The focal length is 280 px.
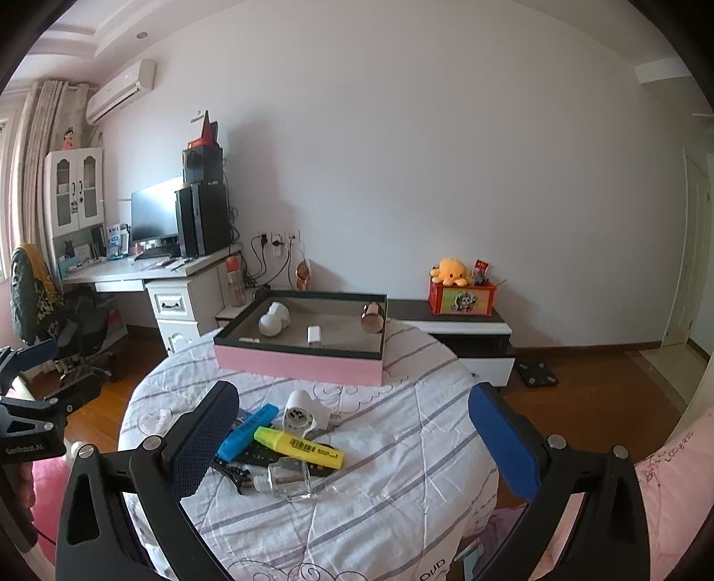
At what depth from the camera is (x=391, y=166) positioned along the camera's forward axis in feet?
4.214

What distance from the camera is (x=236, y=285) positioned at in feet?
4.328

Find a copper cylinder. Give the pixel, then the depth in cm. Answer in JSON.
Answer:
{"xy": [373, 317], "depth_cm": 52.9}

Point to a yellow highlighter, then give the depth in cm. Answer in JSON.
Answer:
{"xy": [298, 447], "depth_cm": 26.1}

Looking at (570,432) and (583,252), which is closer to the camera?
(570,432)

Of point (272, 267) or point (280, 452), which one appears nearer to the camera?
point (280, 452)

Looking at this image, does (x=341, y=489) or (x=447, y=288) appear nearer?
(x=341, y=489)

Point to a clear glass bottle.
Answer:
(289, 479)

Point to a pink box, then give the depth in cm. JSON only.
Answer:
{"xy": [298, 363], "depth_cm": 40.0}

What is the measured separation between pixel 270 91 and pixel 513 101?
139.6cm

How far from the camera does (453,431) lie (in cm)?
29.8

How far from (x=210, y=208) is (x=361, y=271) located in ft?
2.889

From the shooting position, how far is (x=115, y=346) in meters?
1.696

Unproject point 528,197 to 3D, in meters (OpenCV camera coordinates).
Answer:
(1.007, -0.617, 1.236)

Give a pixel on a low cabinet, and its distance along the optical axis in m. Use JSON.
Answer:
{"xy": [464, 331], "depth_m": 1.177}

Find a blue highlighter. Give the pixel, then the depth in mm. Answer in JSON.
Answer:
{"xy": [246, 431], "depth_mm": 272}

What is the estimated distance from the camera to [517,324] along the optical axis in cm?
151.7

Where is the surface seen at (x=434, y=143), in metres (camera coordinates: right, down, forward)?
(0.438, -0.850, 1.211)

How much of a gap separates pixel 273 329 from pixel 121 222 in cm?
210.7

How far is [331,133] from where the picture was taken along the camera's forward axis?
124.7 centimetres

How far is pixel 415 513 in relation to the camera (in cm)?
20.1

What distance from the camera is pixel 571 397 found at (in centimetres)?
116.9

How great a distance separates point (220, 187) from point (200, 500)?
4.817 ft
